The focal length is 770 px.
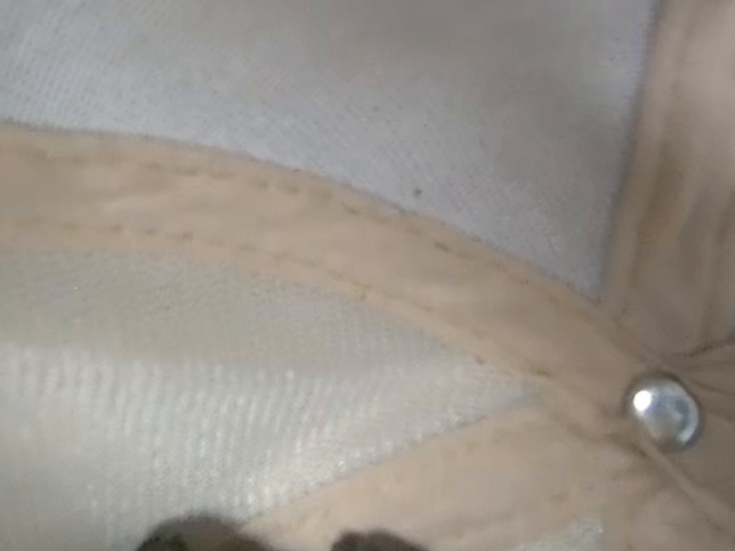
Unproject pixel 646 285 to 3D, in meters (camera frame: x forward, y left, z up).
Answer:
(0.110, -0.035, 0.000)

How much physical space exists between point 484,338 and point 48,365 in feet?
0.184

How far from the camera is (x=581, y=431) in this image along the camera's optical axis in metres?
0.110

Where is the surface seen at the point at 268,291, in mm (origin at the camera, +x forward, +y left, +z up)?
(101, 13, -1)

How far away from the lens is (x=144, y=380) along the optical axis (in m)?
0.094

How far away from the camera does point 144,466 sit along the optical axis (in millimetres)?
95

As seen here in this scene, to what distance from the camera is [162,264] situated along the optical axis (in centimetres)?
9.7

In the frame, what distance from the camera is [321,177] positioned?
0.337ft

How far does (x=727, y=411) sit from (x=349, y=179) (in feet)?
0.184

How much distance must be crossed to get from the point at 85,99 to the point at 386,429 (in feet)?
0.180

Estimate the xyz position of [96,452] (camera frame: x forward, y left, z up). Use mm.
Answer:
(93, 33, -20)

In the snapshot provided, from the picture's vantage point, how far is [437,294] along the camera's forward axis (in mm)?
106

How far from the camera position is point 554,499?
0.360 ft

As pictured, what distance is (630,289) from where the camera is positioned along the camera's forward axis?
4.35 inches

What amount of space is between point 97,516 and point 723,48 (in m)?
0.091

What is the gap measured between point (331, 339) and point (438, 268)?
17mm

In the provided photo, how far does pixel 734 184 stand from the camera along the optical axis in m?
0.104
